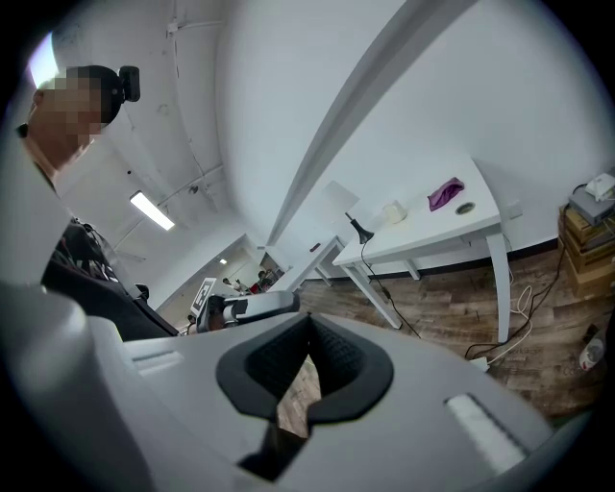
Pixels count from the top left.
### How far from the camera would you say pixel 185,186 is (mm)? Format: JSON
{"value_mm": 1973}

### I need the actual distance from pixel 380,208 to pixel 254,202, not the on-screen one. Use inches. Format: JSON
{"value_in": 77.8}

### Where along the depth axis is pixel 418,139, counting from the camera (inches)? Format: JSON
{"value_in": 22.6}

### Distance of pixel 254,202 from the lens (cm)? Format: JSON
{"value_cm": 227.9}

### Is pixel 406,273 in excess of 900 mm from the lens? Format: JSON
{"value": true}

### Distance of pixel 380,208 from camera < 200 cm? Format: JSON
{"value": true}

